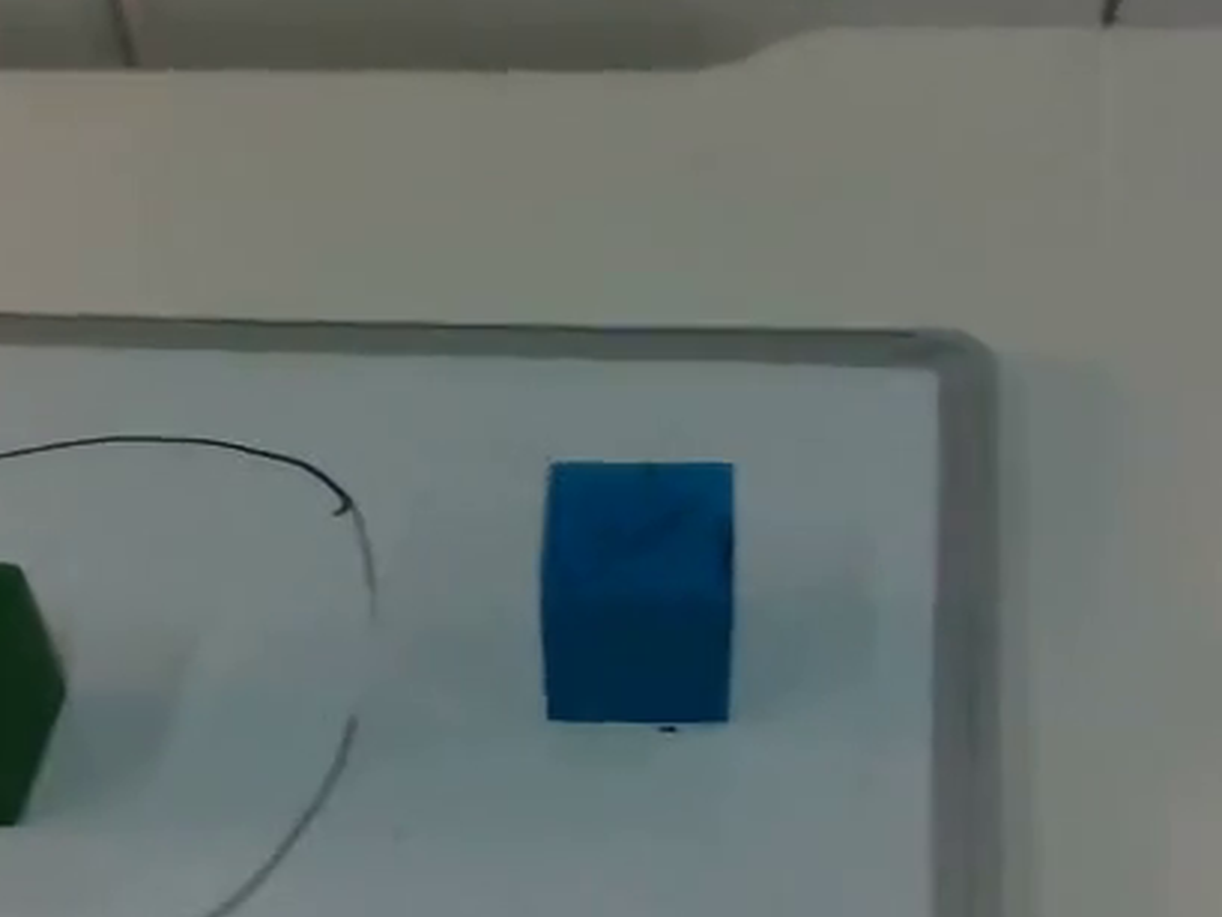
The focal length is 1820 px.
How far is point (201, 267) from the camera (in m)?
0.642
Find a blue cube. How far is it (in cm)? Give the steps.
Location: (637, 545)
Edges: (637, 464), (637, 721)
Size in pixels = 721 - 464 = 257 px
Real size: about 6.7 cm
Depth = focal length * real size / size in pixels = 1820 * 6.7 / 257 = 47.4 cm
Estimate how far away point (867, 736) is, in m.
0.472
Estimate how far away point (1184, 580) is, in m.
0.502
